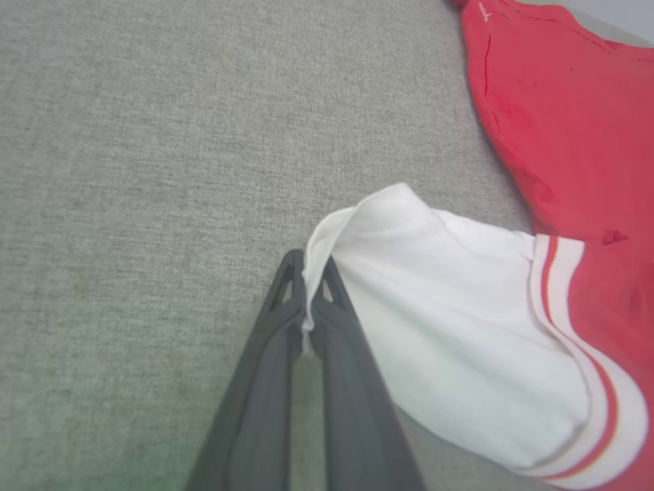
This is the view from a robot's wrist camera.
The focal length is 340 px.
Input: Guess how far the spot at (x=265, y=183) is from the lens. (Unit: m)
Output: About 0.132 m from the camera.
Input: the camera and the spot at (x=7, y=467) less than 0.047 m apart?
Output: No.
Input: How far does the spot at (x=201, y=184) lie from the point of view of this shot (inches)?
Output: It's about 4.9 in away.
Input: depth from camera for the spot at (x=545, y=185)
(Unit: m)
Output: Maybe 0.161 m.
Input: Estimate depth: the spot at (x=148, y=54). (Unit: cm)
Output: It's about 14.2 cm away.
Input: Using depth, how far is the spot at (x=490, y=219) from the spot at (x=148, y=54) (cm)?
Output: I get 17.2 cm.
